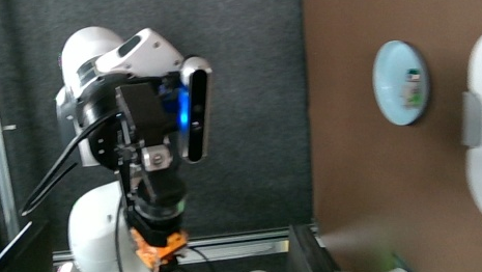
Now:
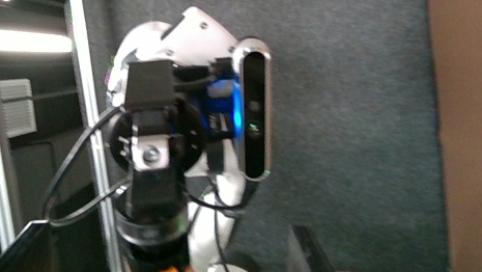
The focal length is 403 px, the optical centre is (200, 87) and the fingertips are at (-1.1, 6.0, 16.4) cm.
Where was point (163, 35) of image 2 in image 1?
[120, 51]
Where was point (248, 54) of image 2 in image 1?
[195, 71]
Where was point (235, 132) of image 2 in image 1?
[180, 127]
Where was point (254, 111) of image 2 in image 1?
[197, 112]
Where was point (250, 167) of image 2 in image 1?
[192, 154]
